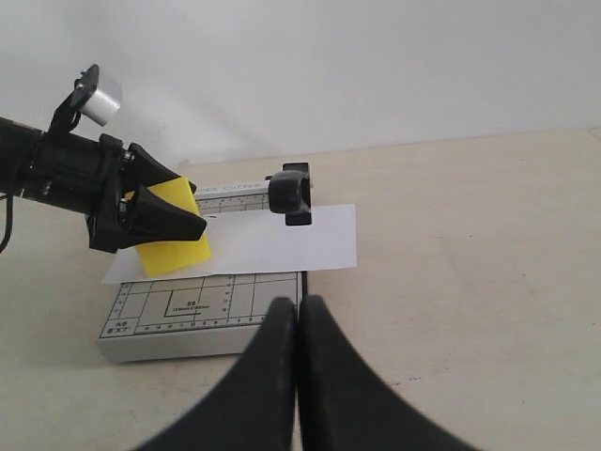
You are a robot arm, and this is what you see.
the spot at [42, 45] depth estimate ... 24.3 inches.
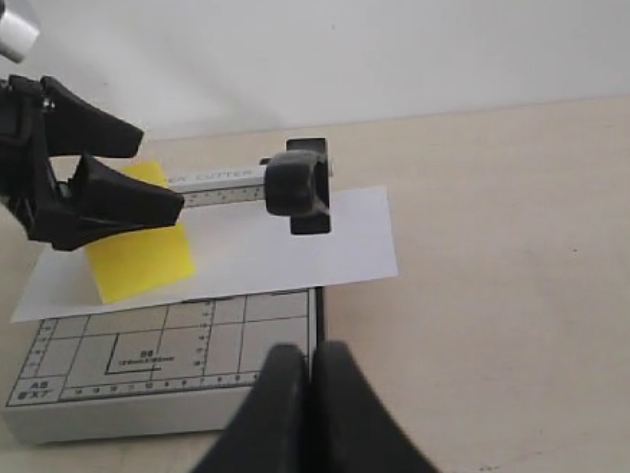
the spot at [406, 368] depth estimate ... 17.4 inches.
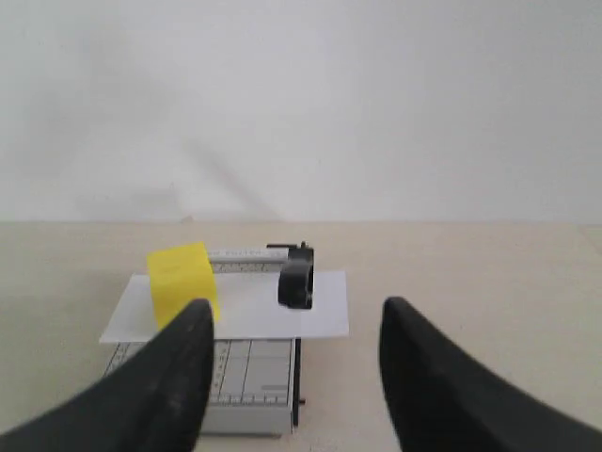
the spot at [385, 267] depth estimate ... 24.5 inches.
